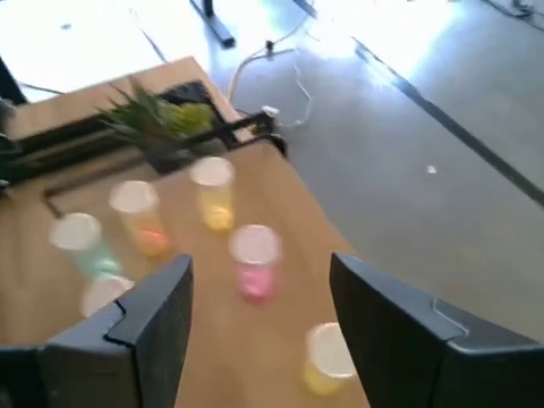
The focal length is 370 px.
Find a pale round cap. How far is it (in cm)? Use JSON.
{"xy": [254, 239], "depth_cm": 21.6}
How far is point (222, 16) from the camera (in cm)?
245.6
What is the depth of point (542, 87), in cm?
188.7
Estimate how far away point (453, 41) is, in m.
2.169
